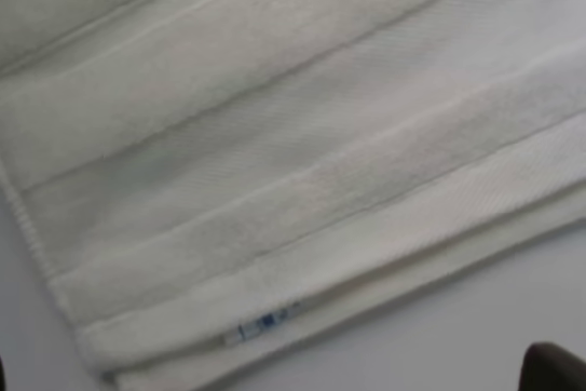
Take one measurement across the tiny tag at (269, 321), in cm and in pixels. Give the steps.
True span: about 2.7 cm
Endpoints: (223, 340), (302, 309)
Span in pixels = sqrt((302 - 223)^2 + (340 - 309)^2) = 85 px
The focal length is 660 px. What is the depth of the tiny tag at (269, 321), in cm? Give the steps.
Distance from the camera = focal length * true span / span in pixels = 660 * 2.7 / 85 = 21.0 cm
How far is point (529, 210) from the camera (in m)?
0.200
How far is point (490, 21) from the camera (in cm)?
19.3
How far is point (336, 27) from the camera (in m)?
0.197
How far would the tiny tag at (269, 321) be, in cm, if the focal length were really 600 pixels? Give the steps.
Distance from the camera = focal length * true span / span in pixels = 600 * 2.7 / 85 = 19.1 cm
